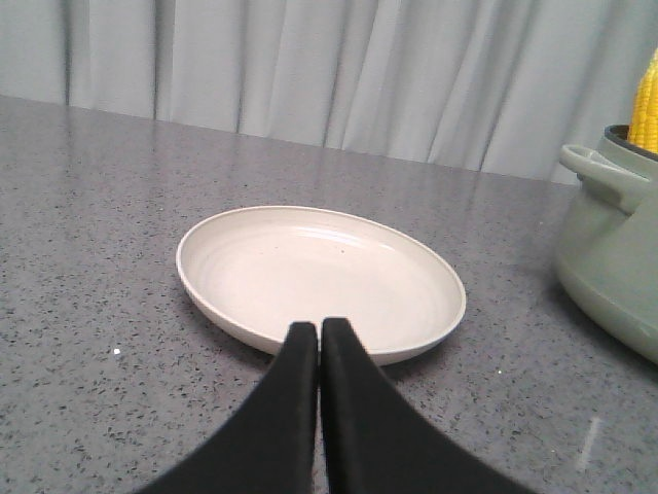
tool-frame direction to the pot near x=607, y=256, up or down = down
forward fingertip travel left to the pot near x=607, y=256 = 0.211m
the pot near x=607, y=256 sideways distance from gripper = right 0.199m
